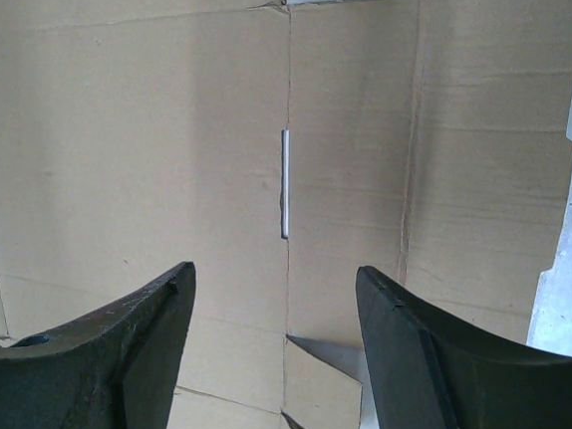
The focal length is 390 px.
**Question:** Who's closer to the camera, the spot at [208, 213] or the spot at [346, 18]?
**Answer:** spot at [346, 18]

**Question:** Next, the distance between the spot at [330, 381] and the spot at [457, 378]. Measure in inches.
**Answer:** 7.1

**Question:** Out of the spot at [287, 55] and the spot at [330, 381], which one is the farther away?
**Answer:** spot at [330, 381]

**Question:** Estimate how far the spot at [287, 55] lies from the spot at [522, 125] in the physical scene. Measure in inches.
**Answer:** 4.4

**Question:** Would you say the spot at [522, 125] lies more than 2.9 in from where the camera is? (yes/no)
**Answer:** yes

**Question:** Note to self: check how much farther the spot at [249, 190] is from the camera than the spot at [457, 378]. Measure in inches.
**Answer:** 6.0

